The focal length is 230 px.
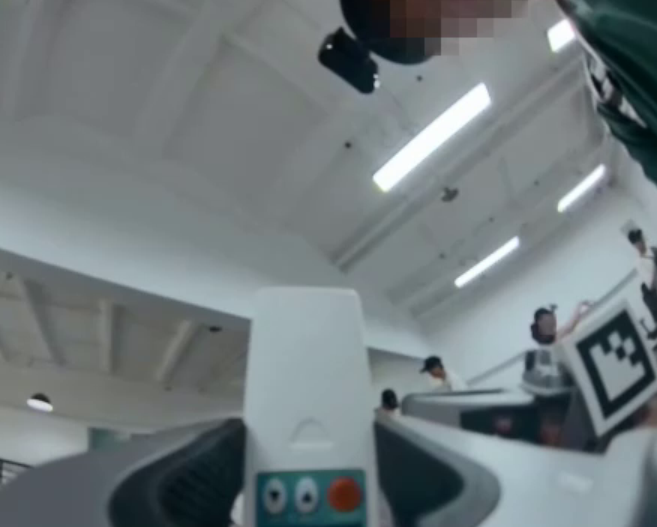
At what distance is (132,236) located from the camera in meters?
1.241

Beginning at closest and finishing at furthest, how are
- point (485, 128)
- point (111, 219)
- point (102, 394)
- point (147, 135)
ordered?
1. point (111, 219)
2. point (147, 135)
3. point (485, 128)
4. point (102, 394)

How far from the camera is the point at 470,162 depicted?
272.4cm

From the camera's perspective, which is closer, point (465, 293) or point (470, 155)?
point (470, 155)

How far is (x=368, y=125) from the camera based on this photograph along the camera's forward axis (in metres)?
2.327

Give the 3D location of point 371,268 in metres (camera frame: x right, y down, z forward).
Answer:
(0.711, 0.066, 3.779)

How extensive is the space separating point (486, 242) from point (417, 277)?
141.6cm

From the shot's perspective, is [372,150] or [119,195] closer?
[119,195]

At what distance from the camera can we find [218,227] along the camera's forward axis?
1983mm

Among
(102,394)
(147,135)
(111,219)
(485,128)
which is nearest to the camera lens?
(111,219)

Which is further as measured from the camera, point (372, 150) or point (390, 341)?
point (390, 341)

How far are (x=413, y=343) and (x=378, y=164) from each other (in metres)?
2.966

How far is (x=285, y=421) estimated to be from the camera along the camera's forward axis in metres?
0.090

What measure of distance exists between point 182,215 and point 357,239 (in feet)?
7.404

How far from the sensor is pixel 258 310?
0.390 feet

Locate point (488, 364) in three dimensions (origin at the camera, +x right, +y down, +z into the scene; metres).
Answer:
(3.031, 1.732, 3.517)

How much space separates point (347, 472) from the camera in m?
0.080

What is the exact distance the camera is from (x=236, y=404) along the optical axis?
6.095 metres

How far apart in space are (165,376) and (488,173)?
774.9 cm

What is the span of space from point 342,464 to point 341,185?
287.4 centimetres

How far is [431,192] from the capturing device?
2940 mm

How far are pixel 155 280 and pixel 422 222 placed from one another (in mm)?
3366

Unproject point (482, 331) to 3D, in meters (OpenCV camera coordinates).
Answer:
(3.015, 1.191, 3.861)
